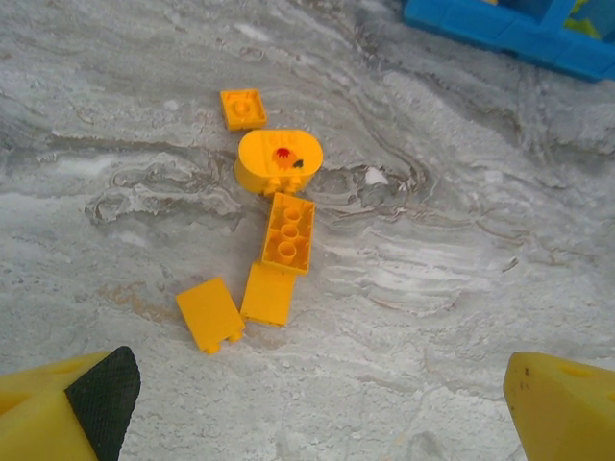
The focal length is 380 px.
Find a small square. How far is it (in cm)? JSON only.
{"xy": [242, 105], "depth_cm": 30.8}
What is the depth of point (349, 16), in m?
0.40
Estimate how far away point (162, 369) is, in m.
0.23
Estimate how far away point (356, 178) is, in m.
0.33
